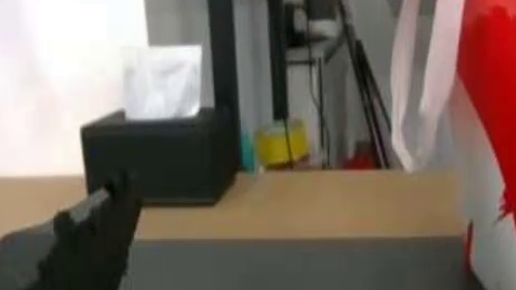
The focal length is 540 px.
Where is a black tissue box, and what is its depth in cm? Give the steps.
Pixel: (182, 162)
Endpoints: (83, 160), (239, 156)
Size in the image = sqrt((239 - 83)^2 + (160 - 156)^2) = 156 px
True size: about 23.5 cm
Depth = focal length * true size / size in the image = 540 * 23.5 / 156 = 81.3 cm
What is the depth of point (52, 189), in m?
0.92
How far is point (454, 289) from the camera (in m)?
0.54
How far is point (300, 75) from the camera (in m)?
1.96
